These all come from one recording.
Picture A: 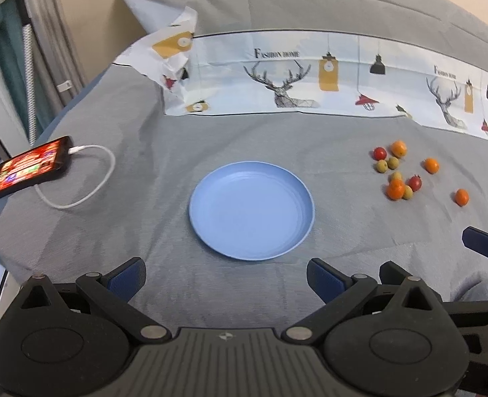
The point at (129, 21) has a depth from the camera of 65.8 cm.
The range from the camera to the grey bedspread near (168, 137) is 52.7 cm.
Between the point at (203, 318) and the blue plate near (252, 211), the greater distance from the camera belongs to the blue plate near (252, 211).
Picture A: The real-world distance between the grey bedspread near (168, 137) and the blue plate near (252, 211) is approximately 26.8 cm.
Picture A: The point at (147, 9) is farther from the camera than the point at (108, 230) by 18.5 cm.
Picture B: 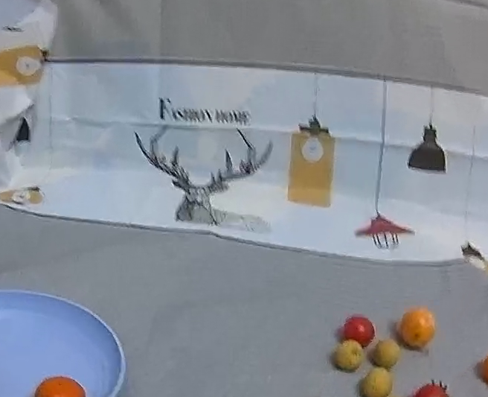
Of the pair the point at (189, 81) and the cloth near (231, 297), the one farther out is the point at (189, 81).
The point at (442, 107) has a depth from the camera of 74.2 cm.
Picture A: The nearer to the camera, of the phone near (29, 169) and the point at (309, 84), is the phone near (29, 169).
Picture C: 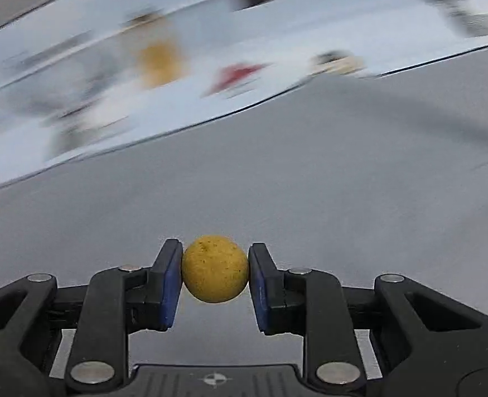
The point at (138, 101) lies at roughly 57.4 cm from the camera.
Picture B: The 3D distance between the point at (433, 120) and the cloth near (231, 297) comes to 39.8 cm.
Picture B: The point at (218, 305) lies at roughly 54.2 cm from the camera.
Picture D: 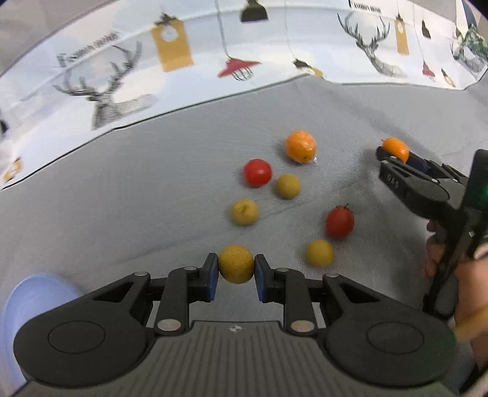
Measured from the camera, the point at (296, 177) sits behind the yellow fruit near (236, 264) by 10.5 cm.
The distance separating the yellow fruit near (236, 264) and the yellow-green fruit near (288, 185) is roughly 12.8 cm.
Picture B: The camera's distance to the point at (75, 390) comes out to 36.2 cm.
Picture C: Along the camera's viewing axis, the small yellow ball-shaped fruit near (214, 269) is 12.8 cm out.
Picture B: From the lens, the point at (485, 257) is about 70.9 cm away.
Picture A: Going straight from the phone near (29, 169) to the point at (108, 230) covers 15.0 cm.
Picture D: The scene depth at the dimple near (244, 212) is 22.1 cm.
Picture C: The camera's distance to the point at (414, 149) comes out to 37.4 cm.
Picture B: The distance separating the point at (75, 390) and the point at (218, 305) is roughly 20.4 cm.
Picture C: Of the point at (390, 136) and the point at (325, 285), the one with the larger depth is the point at (390, 136).
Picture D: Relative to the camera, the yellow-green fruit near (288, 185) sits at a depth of 23.2 cm.
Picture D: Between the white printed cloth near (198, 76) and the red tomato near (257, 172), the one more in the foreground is the red tomato.
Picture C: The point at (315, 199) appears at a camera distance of 36.5 cm.
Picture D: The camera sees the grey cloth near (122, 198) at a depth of 24.7 cm.
